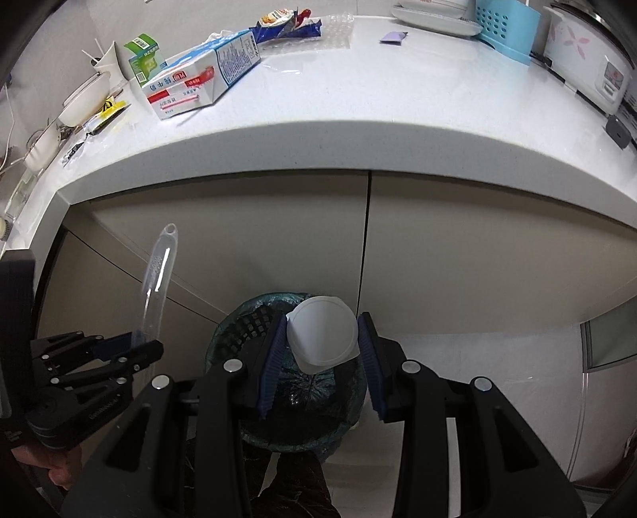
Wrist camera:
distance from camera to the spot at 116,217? Estimated at 267 millimeters.
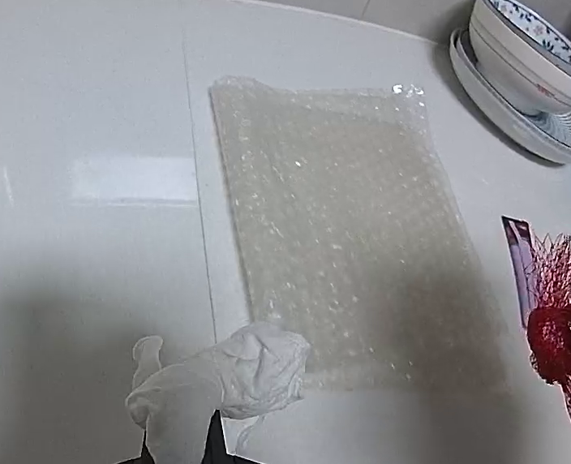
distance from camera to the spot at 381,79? Estimated at 447 millimeters.
